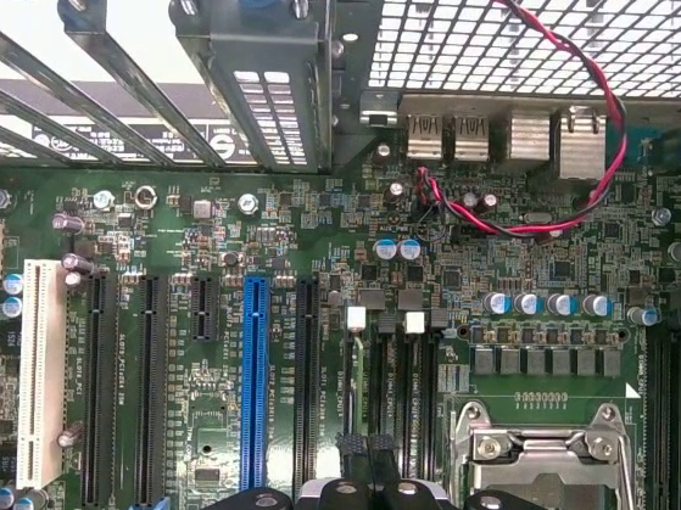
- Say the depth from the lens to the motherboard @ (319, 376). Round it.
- Looks like 0.19 m.
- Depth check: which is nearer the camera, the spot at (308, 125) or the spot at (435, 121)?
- The spot at (308, 125) sits closer.
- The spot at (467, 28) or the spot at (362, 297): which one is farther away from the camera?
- My answer is the spot at (362, 297).
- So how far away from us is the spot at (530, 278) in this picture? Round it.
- Approximately 0.20 m.
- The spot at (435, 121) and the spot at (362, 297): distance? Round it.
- roughly 0.07 m
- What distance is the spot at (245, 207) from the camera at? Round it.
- Close to 0.20 m.
